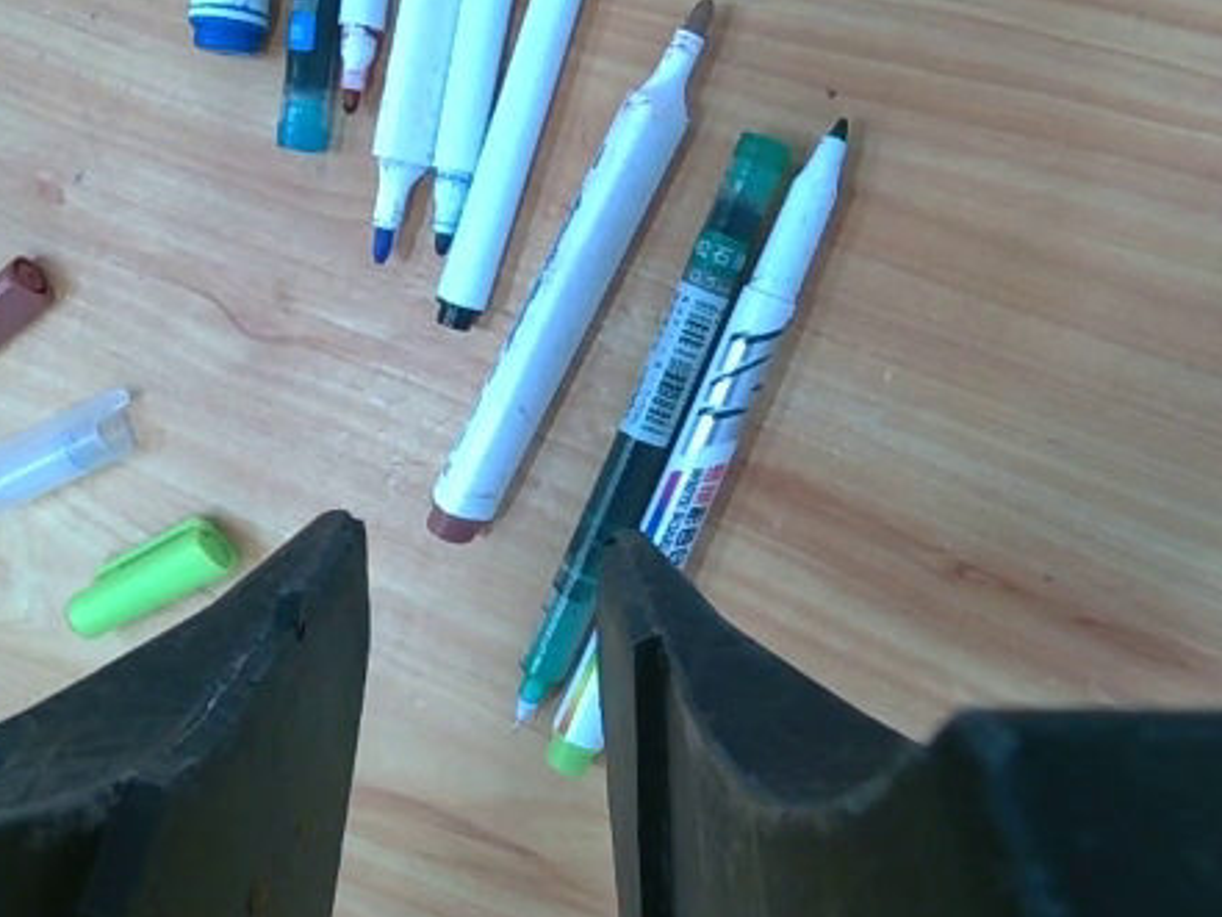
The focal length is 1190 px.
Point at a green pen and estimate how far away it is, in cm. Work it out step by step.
Position in the image: (760, 159)
Edges: (522, 720), (771, 140)
Apparent size = √((771 − 522)² + (720 − 140)²) = 631 px
True size ≈ 12.0 cm
Depth = focal length × true size / apparent size = 1190 × 12.0 / 631 = 22.6 cm
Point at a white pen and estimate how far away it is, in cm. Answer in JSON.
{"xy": [550, 20], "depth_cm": 21.9}
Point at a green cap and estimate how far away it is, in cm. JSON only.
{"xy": [181, 561], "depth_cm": 25.2}
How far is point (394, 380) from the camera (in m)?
0.244
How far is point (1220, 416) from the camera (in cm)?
19.7
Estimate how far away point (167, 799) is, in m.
0.068
